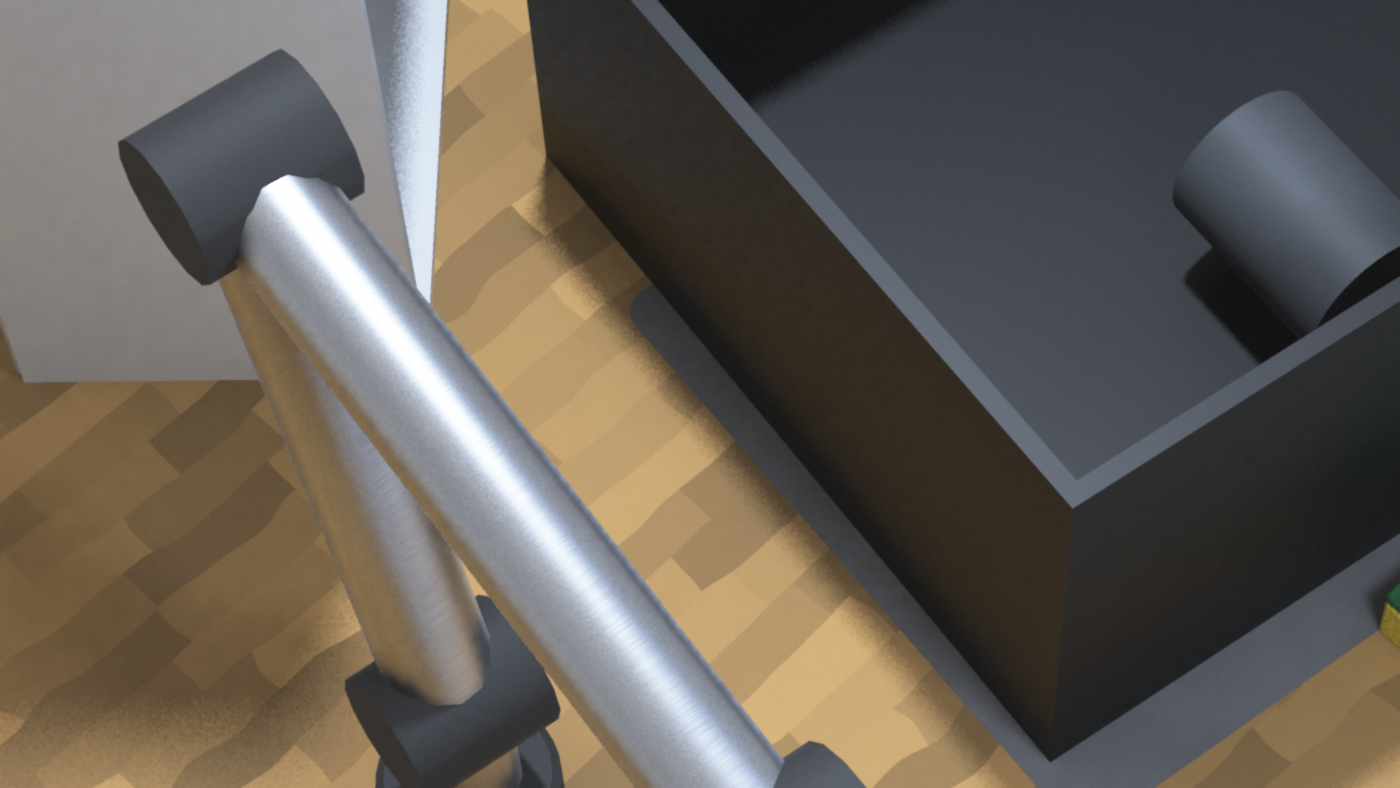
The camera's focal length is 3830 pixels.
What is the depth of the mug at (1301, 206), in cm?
169.7
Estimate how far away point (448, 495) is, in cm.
133.0
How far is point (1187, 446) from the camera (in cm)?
150.2
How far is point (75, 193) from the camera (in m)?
1.658
